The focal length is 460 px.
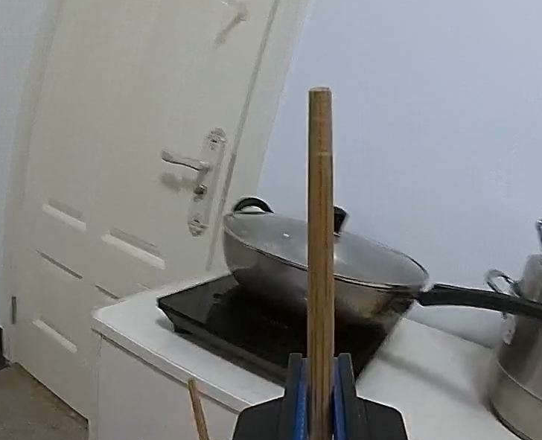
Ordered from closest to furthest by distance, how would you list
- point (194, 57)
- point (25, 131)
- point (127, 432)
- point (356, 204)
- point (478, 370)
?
point (127, 432)
point (478, 370)
point (356, 204)
point (194, 57)
point (25, 131)

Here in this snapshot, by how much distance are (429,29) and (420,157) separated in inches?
10.43

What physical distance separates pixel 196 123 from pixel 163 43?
25.5 centimetres

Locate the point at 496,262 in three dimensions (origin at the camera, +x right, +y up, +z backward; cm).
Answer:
(42.8, -7.7, -80.3)

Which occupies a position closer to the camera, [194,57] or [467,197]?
[467,197]

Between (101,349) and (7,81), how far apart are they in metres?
1.199

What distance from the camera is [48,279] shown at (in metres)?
1.395

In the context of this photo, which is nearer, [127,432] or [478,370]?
[127,432]

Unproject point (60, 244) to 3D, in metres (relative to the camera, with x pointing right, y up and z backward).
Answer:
(-0.666, -0.067, -1.347)

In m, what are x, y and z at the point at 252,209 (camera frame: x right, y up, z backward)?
(-0.034, 0.020, -0.859)

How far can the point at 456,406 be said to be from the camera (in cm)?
56.6

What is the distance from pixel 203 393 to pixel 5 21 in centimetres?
138.6

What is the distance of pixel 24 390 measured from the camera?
142.3 centimetres

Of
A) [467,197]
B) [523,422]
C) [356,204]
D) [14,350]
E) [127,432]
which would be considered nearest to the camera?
[523,422]

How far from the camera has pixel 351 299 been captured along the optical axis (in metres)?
0.565

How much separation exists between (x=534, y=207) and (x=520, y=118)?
0.171 metres

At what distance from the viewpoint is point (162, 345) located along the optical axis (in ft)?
1.855

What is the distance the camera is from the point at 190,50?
107.8 cm

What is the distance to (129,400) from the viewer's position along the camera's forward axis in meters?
0.566

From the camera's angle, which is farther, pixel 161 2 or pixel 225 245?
pixel 161 2

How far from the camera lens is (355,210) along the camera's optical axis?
3.028 ft

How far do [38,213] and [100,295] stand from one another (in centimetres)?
38.5

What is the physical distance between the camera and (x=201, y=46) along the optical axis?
3.483 feet
